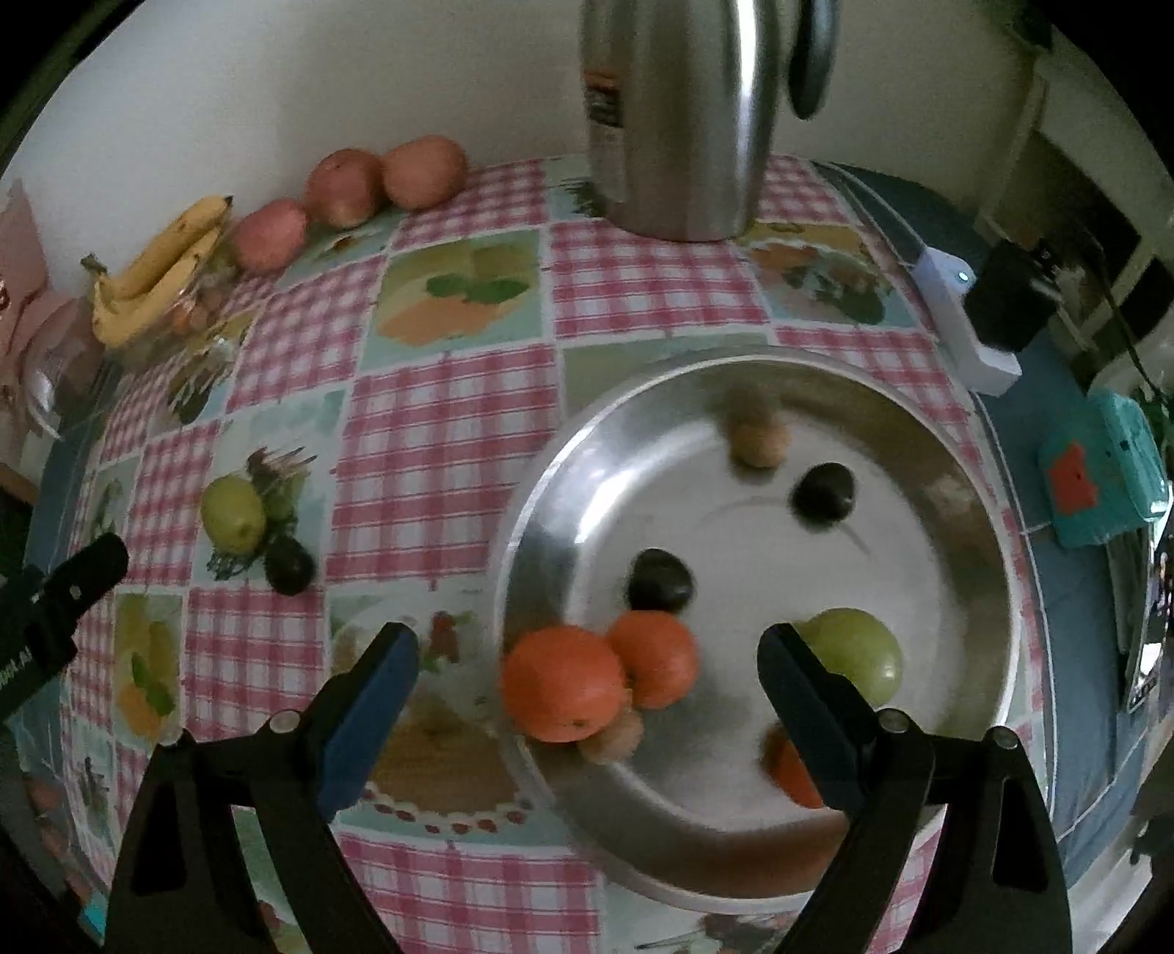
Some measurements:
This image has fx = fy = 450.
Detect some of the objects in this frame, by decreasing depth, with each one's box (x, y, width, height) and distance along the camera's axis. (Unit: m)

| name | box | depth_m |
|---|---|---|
| green fruit | [263, 471, 43, 51] | 0.211 |
| green fruit | [200, 475, 66, 81] | 0.178 |
| black round fruit | [263, 534, 53, 63] | 0.177 |
| black round fruit | [791, 462, 65, 66] | 0.173 |
| black round fruit | [627, 548, 67, 65] | 0.161 |
| orange fruit | [606, 611, 93, 99] | 0.141 |
| large metal bowl | [489, 348, 529, 566] | 0.141 |
| orange fruit | [765, 730, 59, 79] | 0.133 |
| green fruit | [795, 608, 108, 99] | 0.132 |
| orange fruit | [500, 625, 127, 118] | 0.122 |

